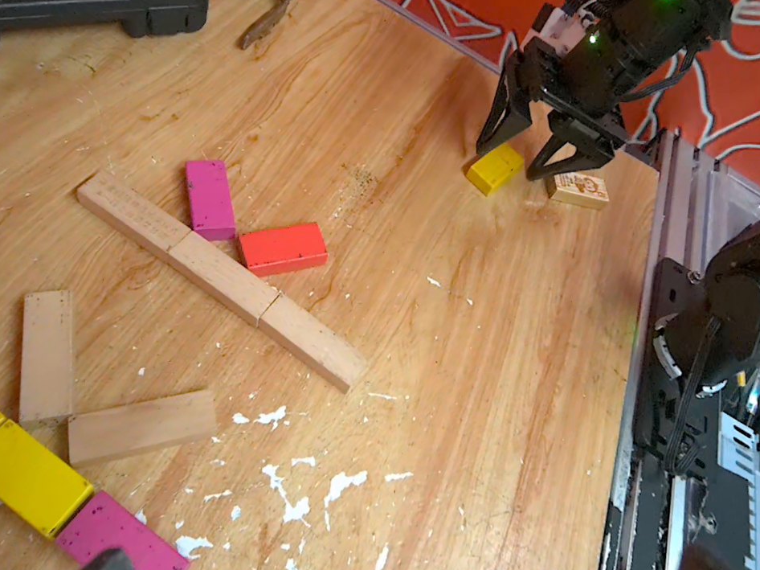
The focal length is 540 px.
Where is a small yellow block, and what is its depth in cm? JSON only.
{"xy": [12, 465], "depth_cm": 27.8}
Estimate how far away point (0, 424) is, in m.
0.287
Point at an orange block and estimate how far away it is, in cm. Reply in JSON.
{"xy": [291, 248], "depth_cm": 40.0}
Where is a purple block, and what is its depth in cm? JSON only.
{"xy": [103, 526], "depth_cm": 27.6}
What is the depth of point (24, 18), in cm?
40.9
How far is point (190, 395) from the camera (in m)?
0.324
